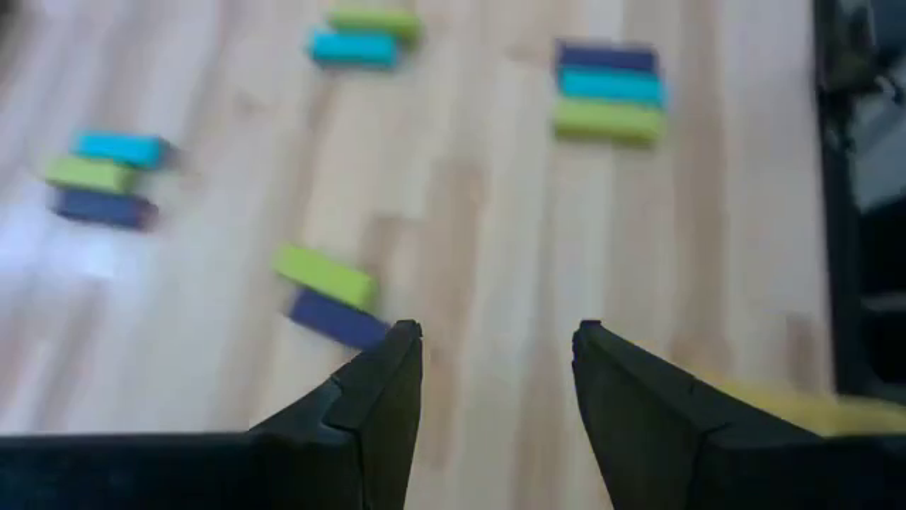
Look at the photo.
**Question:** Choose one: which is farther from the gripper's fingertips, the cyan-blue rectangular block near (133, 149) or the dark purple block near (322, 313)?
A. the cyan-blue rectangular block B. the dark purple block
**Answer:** A. the cyan-blue rectangular block

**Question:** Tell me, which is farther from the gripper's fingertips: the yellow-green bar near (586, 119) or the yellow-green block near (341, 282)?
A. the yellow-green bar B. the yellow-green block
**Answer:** A. the yellow-green bar

